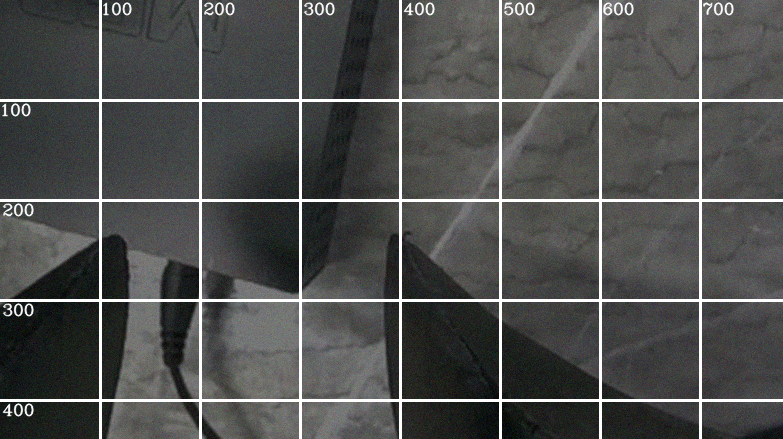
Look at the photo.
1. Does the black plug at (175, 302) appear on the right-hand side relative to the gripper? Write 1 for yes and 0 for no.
0
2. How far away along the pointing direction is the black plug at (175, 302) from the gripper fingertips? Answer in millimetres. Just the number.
19
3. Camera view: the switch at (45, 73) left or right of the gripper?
left
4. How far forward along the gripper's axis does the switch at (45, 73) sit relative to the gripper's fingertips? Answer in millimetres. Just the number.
49
